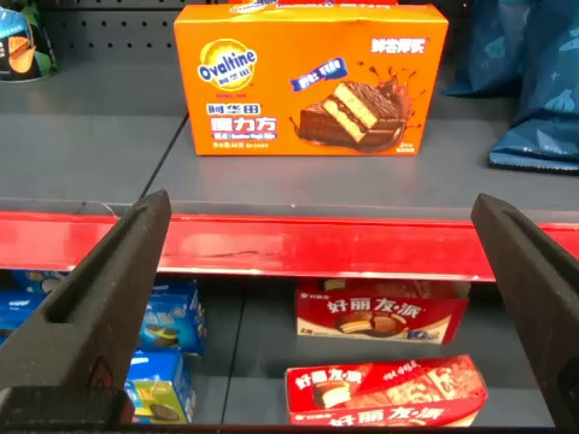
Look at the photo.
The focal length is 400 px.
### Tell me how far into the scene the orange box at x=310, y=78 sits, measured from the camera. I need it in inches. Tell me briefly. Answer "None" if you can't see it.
The depth of the orange box at x=310, y=78 is 11.0 in.

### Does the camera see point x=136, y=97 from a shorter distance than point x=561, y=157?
No

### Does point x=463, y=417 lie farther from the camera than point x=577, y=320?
Yes

